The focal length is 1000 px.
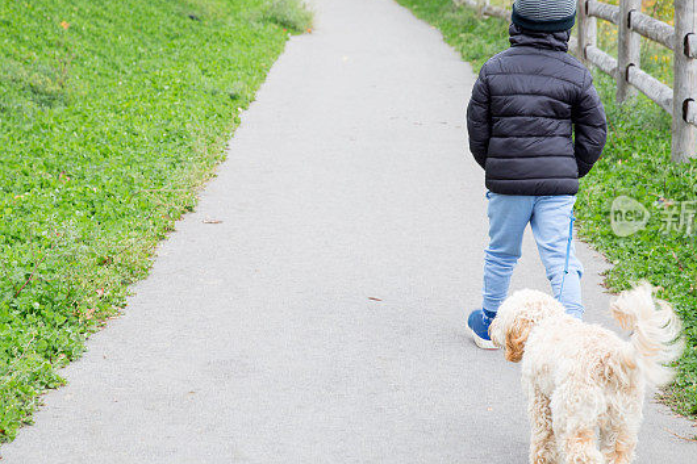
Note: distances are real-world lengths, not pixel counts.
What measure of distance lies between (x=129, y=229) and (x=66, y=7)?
8.11m

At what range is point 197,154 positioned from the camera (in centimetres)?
942

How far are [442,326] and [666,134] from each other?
423 centimetres

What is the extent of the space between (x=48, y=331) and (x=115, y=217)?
2.09 meters

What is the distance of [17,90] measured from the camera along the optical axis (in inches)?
425

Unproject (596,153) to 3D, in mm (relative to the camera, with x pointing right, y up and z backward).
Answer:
(1302, 414, -5230)

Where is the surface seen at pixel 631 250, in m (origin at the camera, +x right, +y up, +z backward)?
(1.98, -0.13, -6.97)

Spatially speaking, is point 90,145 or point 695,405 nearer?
point 695,405

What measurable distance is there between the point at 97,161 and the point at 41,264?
2.89 metres

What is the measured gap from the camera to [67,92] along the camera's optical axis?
11.2 m

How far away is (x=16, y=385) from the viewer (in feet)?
16.2

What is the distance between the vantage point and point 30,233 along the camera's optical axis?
6.86 meters

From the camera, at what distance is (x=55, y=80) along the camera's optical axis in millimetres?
11351

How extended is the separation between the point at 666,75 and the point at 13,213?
7.15 m

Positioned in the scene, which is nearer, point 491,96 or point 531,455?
point 531,455

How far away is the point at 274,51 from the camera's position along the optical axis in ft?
52.2

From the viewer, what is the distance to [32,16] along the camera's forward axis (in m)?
13.3

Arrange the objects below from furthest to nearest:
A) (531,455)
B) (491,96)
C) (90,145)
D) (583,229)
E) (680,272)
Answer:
(90,145) → (583,229) → (680,272) → (491,96) → (531,455)

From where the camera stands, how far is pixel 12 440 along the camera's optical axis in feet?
15.0

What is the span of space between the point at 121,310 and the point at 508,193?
8.16 feet

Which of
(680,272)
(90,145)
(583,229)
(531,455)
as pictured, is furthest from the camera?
(90,145)

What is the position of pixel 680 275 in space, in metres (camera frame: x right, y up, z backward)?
(2.09, -0.27, -6.25)

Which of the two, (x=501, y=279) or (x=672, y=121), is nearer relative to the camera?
(x=501, y=279)
